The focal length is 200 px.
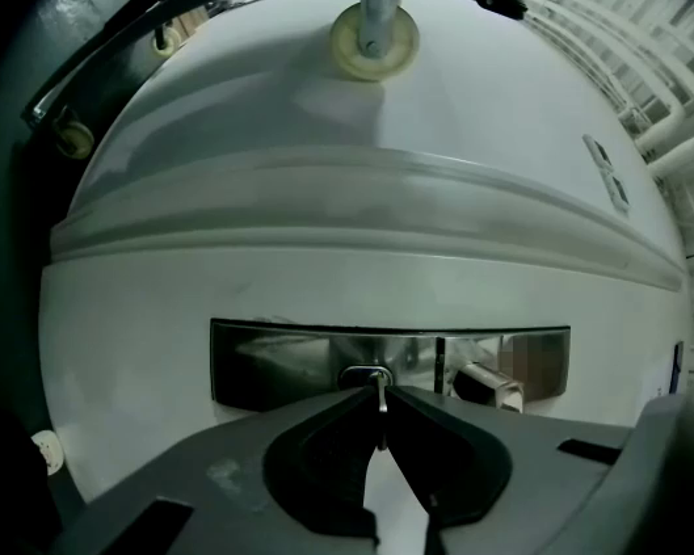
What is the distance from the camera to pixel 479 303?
13.3 cm

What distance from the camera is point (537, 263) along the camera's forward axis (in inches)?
5.52

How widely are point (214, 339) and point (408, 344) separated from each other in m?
0.145

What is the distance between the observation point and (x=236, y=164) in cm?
19.4

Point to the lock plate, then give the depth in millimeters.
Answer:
(293, 362), 128 millimeters

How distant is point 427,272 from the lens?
0.465 feet

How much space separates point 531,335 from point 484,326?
4.4 cm

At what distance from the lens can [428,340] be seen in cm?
12.1

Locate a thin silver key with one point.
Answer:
[382,400]

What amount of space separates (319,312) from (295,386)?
0.178ft

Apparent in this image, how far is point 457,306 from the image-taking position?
134 mm

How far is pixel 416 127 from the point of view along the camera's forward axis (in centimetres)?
20.5

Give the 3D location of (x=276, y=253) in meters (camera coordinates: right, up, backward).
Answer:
(-0.057, 0.019, -0.156)

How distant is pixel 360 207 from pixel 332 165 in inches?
2.13

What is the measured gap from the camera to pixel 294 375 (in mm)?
126

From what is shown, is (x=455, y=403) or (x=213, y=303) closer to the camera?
(x=455, y=403)

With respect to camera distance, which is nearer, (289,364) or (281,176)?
(289,364)

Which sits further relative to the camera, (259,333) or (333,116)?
(333,116)

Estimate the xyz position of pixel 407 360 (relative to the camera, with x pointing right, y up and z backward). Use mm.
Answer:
(39, -55, -120)
